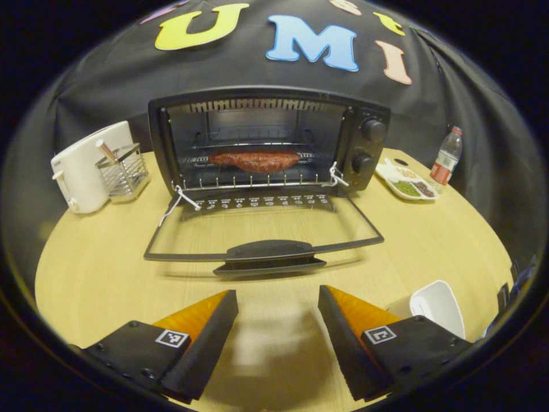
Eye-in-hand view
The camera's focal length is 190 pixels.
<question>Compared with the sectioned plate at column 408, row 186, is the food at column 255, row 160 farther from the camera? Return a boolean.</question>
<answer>false</answer>
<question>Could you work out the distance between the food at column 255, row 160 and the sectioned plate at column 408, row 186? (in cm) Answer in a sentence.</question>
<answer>The actual distance between the food at column 255, row 160 and the sectioned plate at column 408, row 186 is close to 36.2 cm.</answer>
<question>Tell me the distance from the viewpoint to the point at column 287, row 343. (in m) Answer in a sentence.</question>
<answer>The depth of the point at column 287, row 343 is 0.129 m.</answer>
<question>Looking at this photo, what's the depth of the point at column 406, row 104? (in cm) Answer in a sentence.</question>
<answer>From the viewpoint of this photo, the point at column 406, row 104 is 51.4 cm away.</answer>
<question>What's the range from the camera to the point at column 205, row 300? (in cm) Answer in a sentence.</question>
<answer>The camera is separated from the point at column 205, row 300 by 11.6 cm.</answer>
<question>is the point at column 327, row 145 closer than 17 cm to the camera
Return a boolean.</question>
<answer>false</answer>
